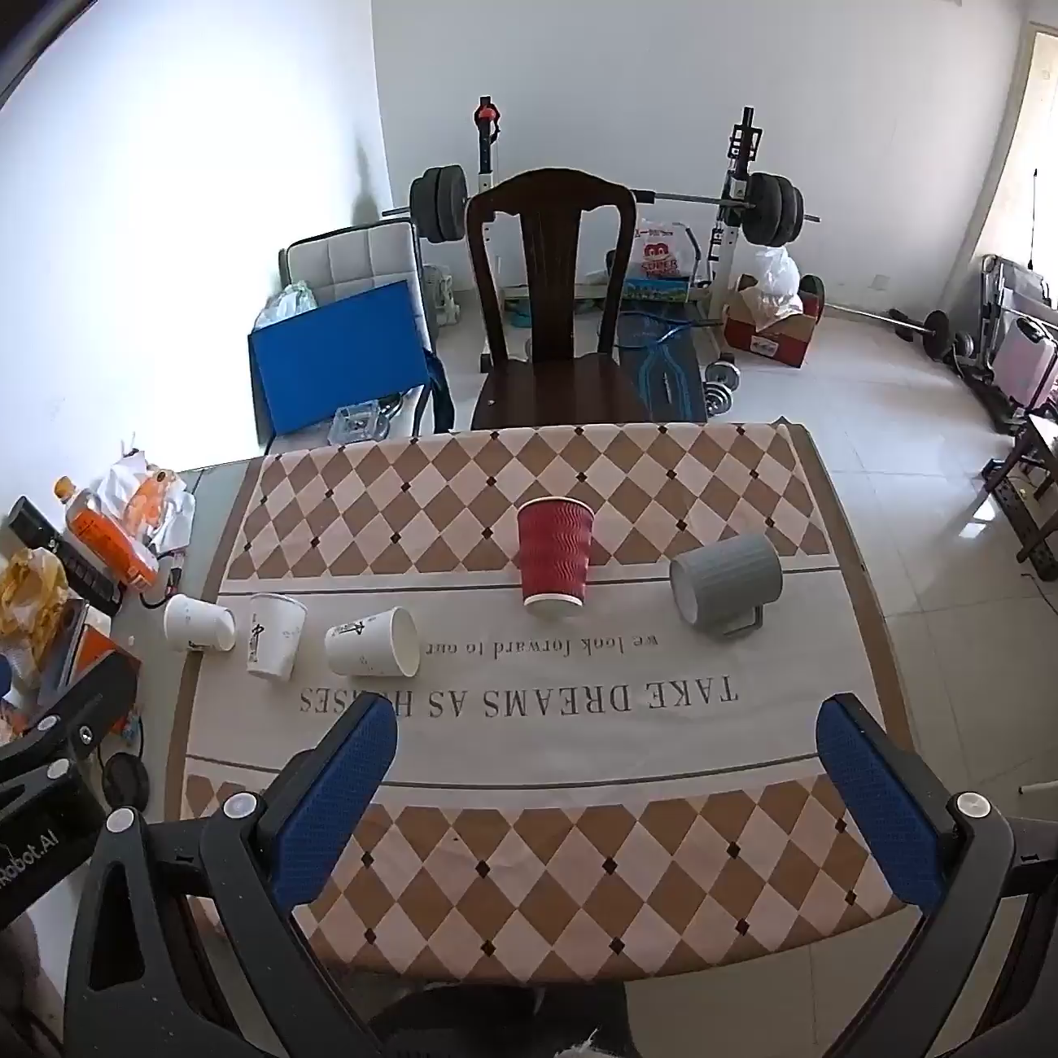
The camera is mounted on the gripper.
Is it false that the grey ribbed mug sits left of the photo's centre?
A) no
B) yes
-> B
Should a planner that only sees the left half of the picture be able to grasp the grey ribbed mug?
A) no
B) yes
-> A
Suppose the picture is mirrored left-to-right. Is the white paper cup near column 382, row 644 then to the right or left of the red paper cup near column 553, row 523?
A) left
B) right
-> B
Exchanging the white paper cup near column 382, row 644 with the red paper cup near column 553, row 523, does the white paper cup near column 382, row 644 travel toward the image's left or right side?
A) right
B) left
-> A
